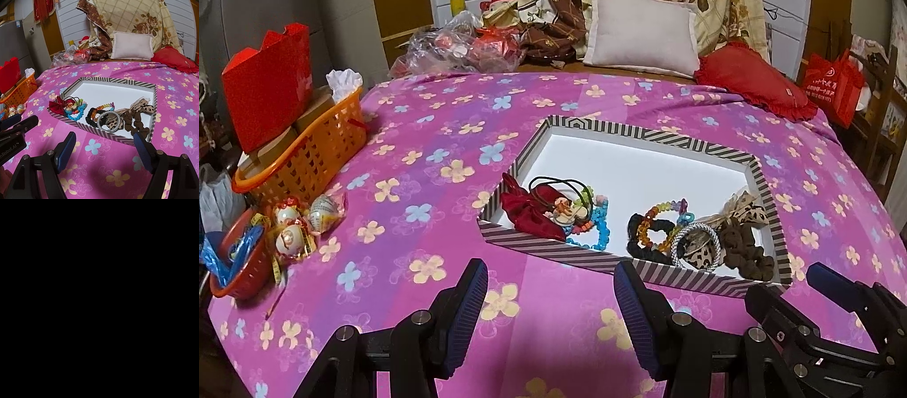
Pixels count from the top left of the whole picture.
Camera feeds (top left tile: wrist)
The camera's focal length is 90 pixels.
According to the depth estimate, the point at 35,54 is 52 inches from the camera.
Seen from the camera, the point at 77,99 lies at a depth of 14 inches.
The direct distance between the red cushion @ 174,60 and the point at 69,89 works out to 29 inches.
